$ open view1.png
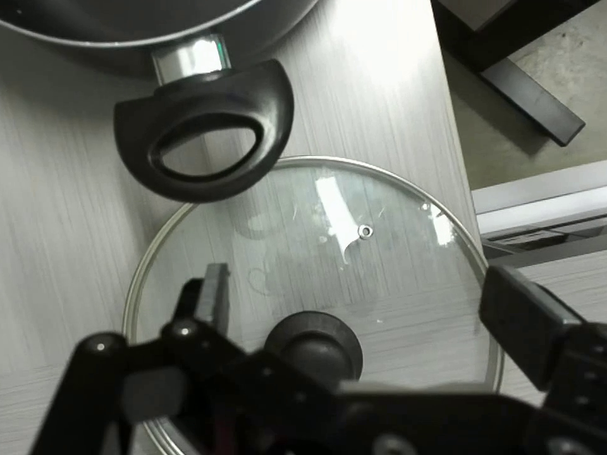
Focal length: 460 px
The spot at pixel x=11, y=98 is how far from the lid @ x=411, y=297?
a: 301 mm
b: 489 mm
a: 301 mm

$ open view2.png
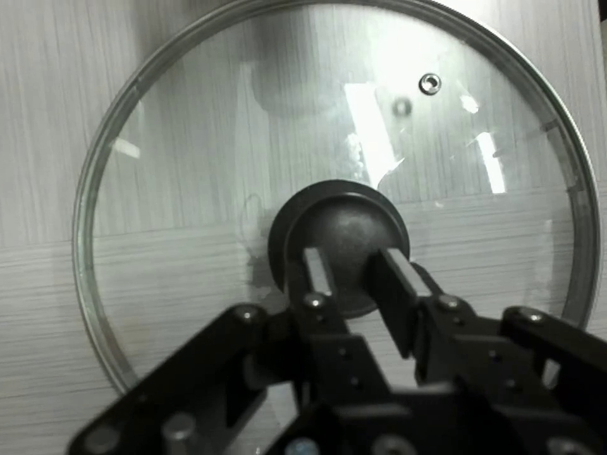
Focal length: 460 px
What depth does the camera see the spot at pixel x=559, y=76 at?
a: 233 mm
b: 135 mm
a: 233 mm

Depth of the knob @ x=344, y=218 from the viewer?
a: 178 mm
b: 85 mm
a: 178 mm

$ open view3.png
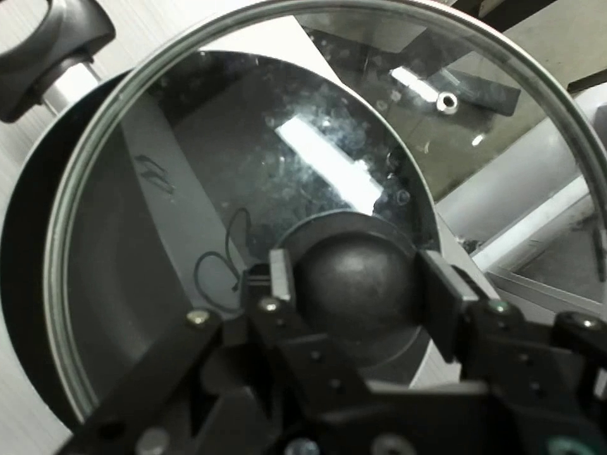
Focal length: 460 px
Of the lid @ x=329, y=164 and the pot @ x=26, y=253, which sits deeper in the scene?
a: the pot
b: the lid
a: the pot

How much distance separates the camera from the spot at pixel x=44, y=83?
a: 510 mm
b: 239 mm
b: 239 mm

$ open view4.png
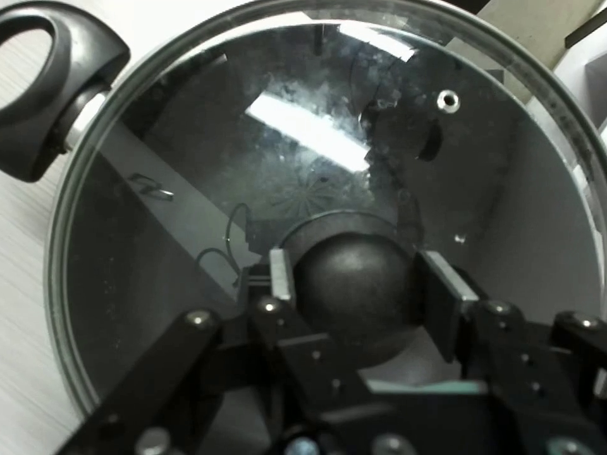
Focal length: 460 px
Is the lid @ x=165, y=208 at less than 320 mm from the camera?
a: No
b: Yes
b: Yes

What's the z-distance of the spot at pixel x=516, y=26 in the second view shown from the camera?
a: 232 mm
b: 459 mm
a: 232 mm

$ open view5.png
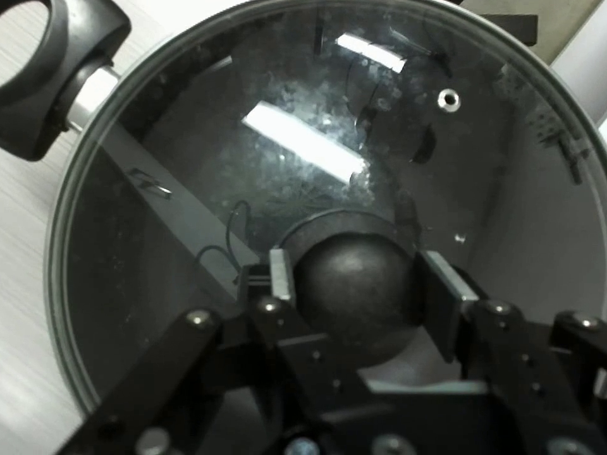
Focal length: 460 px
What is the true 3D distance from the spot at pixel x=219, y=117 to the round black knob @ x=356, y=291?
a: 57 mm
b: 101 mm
b: 101 mm

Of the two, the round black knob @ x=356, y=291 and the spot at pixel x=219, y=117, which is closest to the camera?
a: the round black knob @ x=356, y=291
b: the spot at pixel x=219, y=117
a: the round black knob @ x=356, y=291

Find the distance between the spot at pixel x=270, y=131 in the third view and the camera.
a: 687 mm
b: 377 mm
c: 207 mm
c: 207 mm

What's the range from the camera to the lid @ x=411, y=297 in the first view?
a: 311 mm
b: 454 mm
a: 311 mm

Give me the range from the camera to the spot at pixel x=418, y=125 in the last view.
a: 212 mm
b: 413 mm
a: 212 mm

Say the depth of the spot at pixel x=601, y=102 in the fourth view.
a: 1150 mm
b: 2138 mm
a: 1150 mm

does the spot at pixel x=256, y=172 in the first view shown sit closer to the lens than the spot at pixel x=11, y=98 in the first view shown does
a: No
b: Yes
b: Yes

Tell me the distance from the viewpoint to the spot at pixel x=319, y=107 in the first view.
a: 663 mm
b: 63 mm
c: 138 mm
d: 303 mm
d: 303 mm

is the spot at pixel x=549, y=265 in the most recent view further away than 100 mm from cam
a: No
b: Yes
b: Yes

